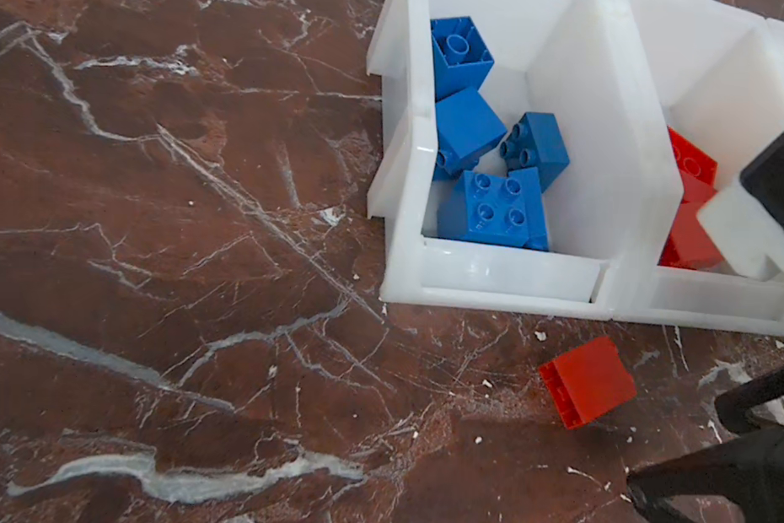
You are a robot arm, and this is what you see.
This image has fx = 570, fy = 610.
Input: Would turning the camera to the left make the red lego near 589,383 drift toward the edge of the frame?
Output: Yes
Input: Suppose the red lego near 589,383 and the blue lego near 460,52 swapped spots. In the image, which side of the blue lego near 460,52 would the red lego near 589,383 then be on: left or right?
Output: Left
